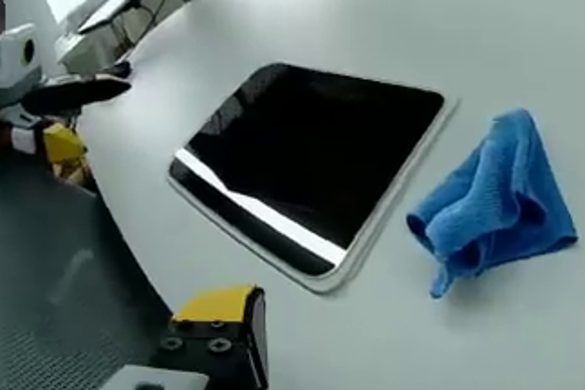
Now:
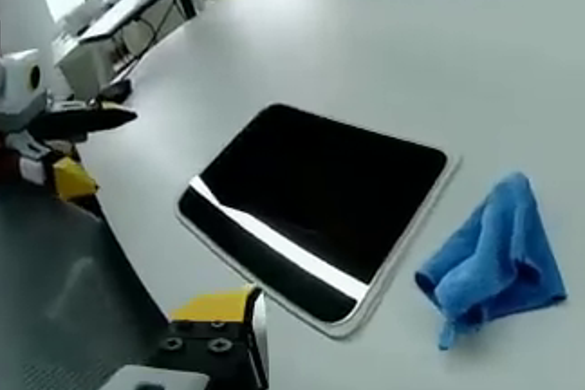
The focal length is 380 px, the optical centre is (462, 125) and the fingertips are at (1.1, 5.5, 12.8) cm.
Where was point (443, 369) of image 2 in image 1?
[437, 322]
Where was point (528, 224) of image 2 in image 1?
[531, 158]
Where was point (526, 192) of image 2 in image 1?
[529, 129]
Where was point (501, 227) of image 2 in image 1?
[502, 162]
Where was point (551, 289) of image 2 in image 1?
[558, 230]
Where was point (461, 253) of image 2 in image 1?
[457, 193]
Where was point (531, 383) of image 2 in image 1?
[538, 340]
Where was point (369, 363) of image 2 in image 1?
[357, 320]
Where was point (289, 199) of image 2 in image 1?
[281, 153]
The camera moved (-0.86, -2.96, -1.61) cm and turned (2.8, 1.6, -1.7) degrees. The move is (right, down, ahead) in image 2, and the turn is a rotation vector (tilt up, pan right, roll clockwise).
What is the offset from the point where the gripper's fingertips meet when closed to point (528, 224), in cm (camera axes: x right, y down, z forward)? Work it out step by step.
Match in image 1: (531, 158)
Lens distortion: small
With the camera's turn undone = (531, 158) rotated by (-2.8, -1.6, 1.7) degrees = (519, 178)
Shift in y = 178 - 224 = -46 px
Pixels from centre = 178 - 125 = 53 px
Depth = (focal length * move down - pixels from centre * move ahead) / shift = (380 * (-2.96) - 53 * (-1.61)) / (-46) = (-1124.8 - (-85.33)) / (-46) = -1039.47 / (-46) = 22.6 cm
Right of the camera ~ 4.0 cm
Down from the camera ~ 6.2 cm
Offset = (right, down, depth) - fingertips = (4.0, 6.2, 22.6) - (1.1, 5.5, 12.8) = (2.9, 0.7, 9.8) cm
Between the fingers? no
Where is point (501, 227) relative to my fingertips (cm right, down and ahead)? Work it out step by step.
Match in image 1: (502, 162)
Lens distortion: too large to triangulate
Depth by eye ~ 21.5 cm
Right of the camera ~ 2.3 cm
Down from the camera ~ 6.0 cm
Offset = (right, down, depth) - fingertips = (2.3, 6.0, 21.5) - (1.1, 5.5, 12.8) = (1.2, 0.5, 8.7) cm
Between the fingers? no
